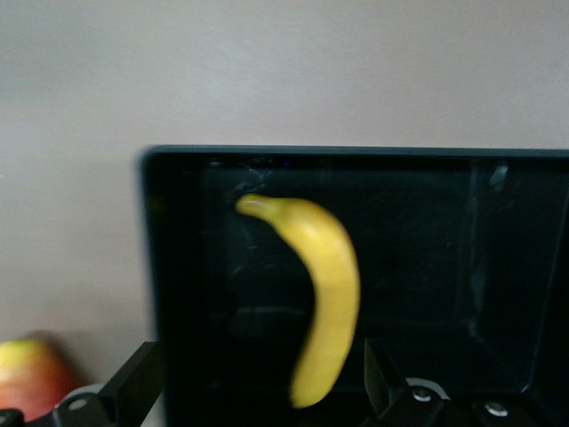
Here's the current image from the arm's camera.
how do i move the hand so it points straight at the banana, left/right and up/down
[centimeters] Right by 2.8 cm, then up by 4.4 cm
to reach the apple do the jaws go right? No
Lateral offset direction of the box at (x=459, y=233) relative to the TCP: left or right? Right
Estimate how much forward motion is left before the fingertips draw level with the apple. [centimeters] About 11.5 cm
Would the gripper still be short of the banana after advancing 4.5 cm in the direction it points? Yes
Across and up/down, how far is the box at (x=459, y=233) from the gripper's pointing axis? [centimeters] Right by 15.6 cm, then up by 3.7 cm
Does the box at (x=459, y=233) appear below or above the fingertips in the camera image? Above
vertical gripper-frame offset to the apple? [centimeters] Down by 8.2 cm
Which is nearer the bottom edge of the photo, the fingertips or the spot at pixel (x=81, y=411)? The spot at pixel (x=81, y=411)
